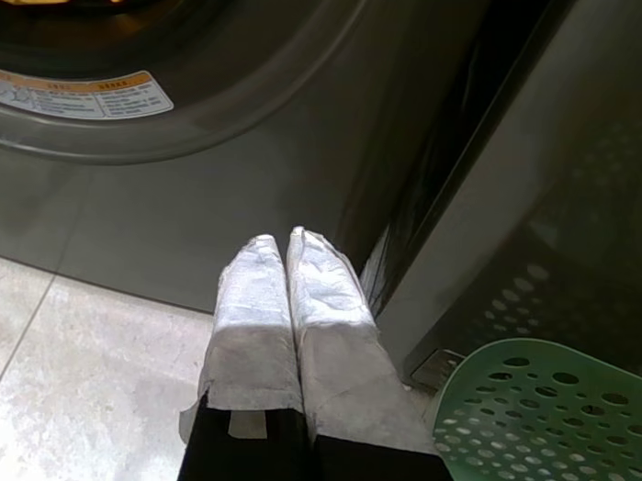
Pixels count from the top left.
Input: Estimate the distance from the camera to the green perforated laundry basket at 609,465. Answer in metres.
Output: 0.556 metres
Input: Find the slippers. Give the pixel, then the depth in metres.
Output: Not visible
